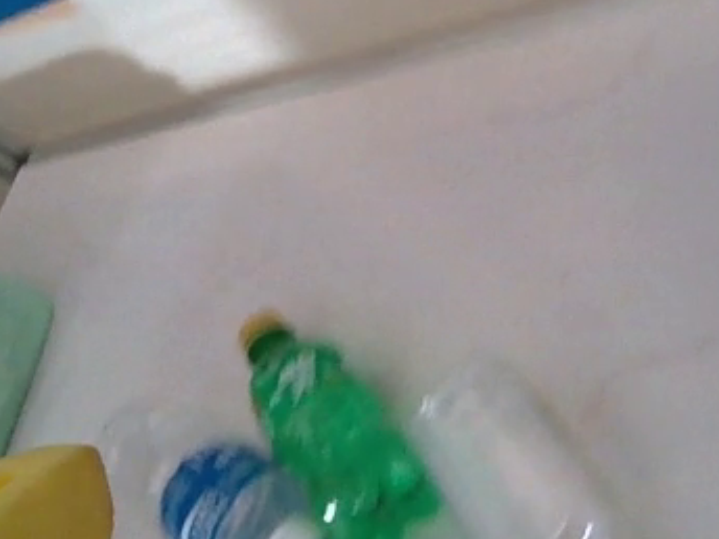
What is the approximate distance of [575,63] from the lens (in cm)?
49.0

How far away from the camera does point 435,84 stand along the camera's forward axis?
556 millimetres

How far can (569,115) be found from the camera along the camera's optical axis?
0.475m

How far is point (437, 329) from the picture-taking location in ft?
1.525

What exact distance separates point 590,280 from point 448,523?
0.139m

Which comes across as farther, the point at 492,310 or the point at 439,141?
the point at 439,141

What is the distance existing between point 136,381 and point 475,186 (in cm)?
27.7

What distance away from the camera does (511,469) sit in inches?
13.24

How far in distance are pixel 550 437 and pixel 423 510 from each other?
3.33 inches

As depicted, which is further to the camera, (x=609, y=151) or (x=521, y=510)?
(x=609, y=151)

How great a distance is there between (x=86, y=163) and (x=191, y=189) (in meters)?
0.170

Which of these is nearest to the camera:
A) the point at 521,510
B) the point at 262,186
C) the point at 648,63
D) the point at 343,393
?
the point at 521,510

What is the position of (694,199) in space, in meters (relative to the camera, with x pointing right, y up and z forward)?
(0.172, 0.035, 0.404)

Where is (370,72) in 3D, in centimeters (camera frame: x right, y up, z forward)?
(0.9, 14.8, 60.8)

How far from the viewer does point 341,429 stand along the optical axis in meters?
0.402

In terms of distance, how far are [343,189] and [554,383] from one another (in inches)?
8.64

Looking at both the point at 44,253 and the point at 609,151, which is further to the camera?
the point at 44,253

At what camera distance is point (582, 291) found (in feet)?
1.378

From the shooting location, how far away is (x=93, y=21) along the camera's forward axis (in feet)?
2.239

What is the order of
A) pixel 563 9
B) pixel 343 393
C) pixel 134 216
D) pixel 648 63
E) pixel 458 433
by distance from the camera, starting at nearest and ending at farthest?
pixel 458 433, pixel 343 393, pixel 648 63, pixel 563 9, pixel 134 216

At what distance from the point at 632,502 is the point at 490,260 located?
0.512ft

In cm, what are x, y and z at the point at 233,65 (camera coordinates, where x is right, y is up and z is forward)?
(-10.6, 17.3, 69.8)

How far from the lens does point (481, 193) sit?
490 mm
